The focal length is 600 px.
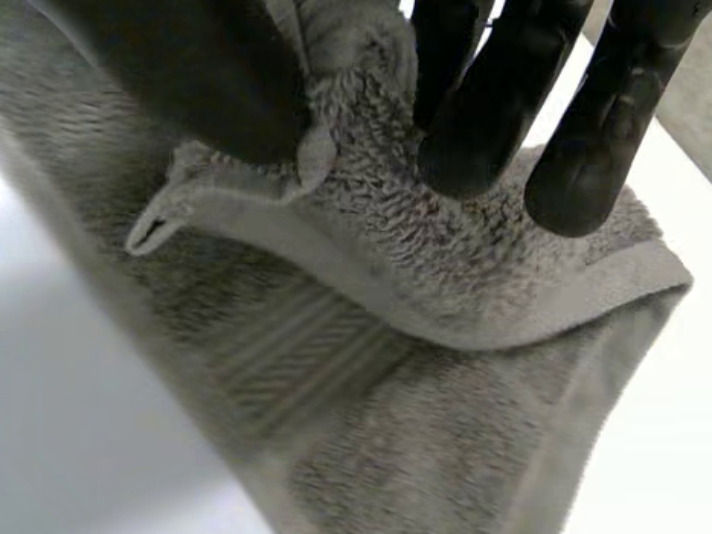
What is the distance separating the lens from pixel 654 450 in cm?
23.7

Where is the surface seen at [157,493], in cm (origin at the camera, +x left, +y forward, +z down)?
(4.3, 13.6, 5.0)

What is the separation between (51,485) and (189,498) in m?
0.028

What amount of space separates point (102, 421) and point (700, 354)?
301 millimetres

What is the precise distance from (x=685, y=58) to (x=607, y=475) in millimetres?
513

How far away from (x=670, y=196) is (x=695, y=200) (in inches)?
2.36

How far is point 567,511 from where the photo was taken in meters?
0.186

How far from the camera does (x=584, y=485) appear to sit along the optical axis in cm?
20.0

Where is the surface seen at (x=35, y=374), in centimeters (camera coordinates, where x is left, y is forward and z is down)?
(7.1, 13.8, 2.4)

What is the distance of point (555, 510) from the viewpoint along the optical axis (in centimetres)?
18.1

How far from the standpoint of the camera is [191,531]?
135 mm

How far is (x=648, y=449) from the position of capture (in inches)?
9.28

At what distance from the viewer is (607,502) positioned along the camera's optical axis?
0.203 metres

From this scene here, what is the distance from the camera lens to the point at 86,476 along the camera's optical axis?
132 millimetres

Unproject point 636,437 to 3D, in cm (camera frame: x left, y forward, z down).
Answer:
(-11.1, 23.6, 6.7)

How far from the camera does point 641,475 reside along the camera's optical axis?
0.223 meters
